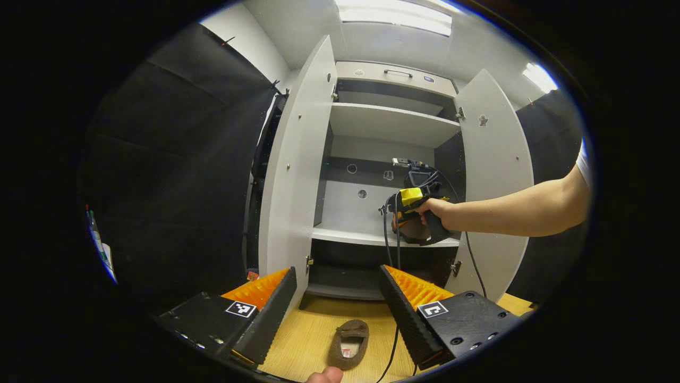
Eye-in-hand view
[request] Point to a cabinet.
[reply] column 390, row 122
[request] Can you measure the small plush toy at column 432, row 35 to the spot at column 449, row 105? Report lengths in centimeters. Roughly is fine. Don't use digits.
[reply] Small plush toy not found.
